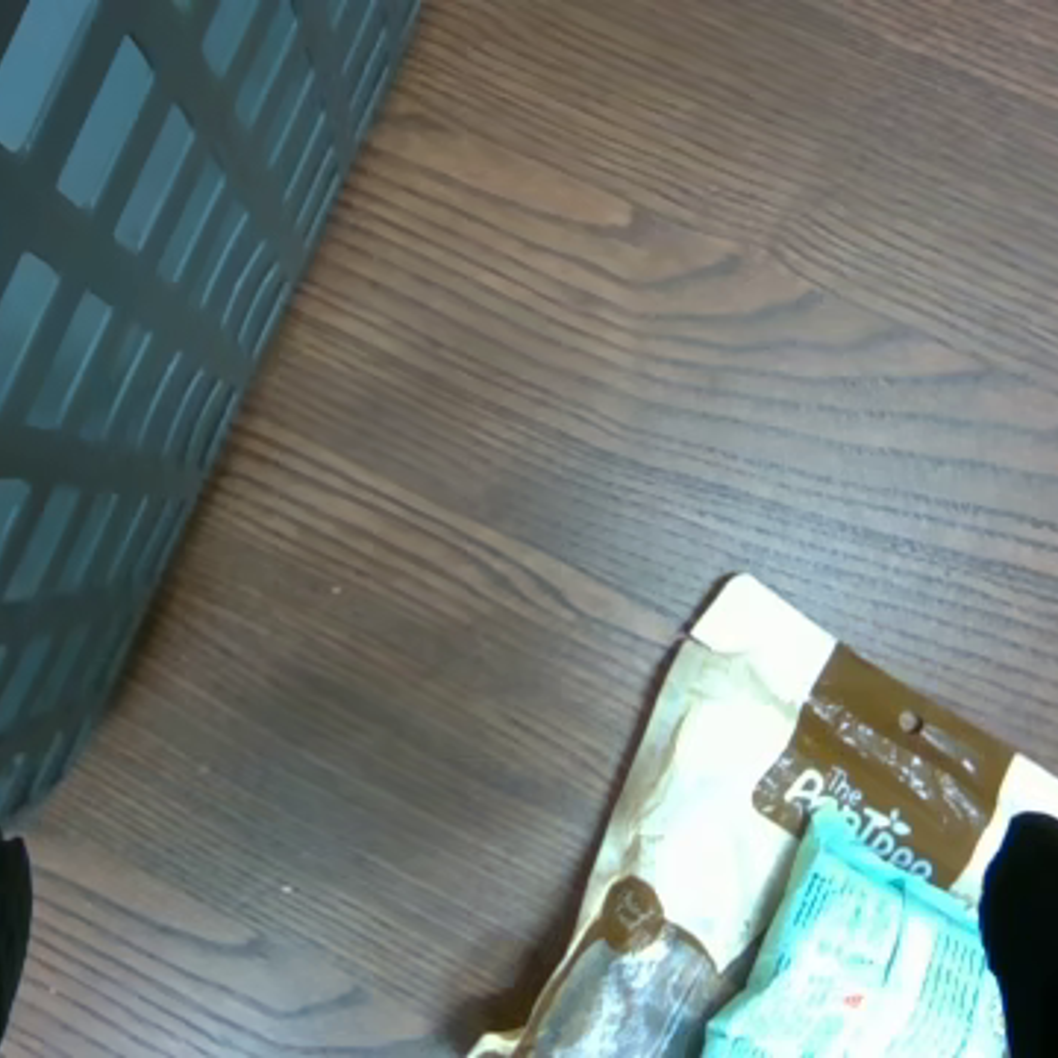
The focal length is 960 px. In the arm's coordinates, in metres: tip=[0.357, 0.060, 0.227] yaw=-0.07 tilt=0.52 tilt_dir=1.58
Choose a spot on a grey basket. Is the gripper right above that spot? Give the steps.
Grey basket: pixel (51, 277)
Going straight down, the gripper lands at: (500, 670)
Offset right in the image: about -0.078 m
Offset up in the image: about 0.082 m
Image right, in the arm's axes = (cos(yaw), sin(yaw)) = (cos(-0.07), sin(-0.07)) = (0.998, -0.070)
Image up, in the arm's axes = (-sin(yaw), cos(yaw)) = (0.070, 0.998)
Move = offset right * image right + offset up * image up = -0.078 * (0.998, -0.070) + 0.082 * (0.070, 0.998) = (-0.072, 0.087) m
Target = tip + move = (0.357, 0.060) + (-0.072, 0.087) = (0.285, 0.147) m
Length of the move = sqrt((-0.072)^2 + 0.087^2) = 0.113 m
Lined up (within 0.02 m)? 0.113 >= 0.02, so no
